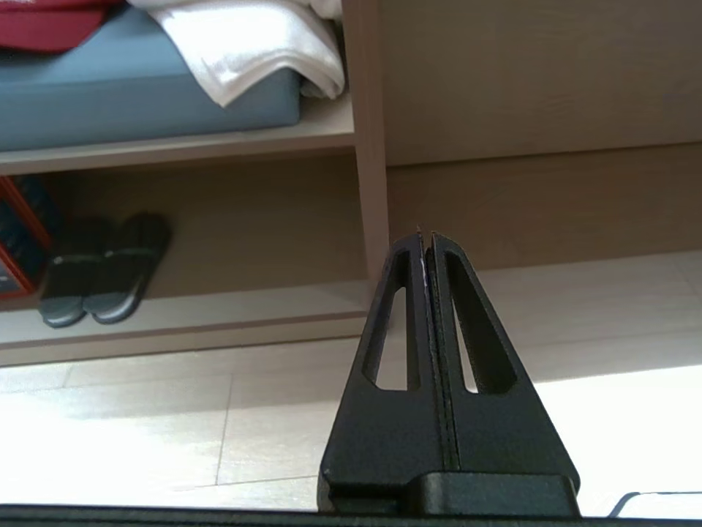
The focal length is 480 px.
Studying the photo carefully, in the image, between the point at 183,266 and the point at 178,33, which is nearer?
the point at 178,33

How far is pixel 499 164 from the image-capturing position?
3.920 ft

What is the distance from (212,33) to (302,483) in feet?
2.079

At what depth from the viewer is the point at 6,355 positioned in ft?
2.969

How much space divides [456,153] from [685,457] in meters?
0.808

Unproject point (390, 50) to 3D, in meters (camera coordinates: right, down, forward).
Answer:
(0.084, -0.442, 0.990)

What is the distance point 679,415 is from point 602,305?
231mm

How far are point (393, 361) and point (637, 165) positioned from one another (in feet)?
2.761

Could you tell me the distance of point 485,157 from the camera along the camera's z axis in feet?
3.957

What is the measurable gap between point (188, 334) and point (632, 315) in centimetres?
82.4

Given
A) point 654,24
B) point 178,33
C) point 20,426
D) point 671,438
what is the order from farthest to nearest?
1. point 654,24
2. point 20,426
3. point 671,438
4. point 178,33

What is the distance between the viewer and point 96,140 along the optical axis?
629mm

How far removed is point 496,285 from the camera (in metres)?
0.943

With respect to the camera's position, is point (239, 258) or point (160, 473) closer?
point (160, 473)

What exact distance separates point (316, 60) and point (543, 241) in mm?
654

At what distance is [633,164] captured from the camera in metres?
1.146

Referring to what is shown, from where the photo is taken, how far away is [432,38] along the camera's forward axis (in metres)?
0.992

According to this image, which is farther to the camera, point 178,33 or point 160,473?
point 160,473

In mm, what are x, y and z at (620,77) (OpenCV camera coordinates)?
(618, -427, 1052)

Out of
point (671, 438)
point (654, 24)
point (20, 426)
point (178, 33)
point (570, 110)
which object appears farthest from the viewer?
point (570, 110)

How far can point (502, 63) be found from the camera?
1.029 m

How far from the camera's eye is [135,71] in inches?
22.87

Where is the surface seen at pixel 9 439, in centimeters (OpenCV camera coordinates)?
(-57.3, 29.7, 83.2)
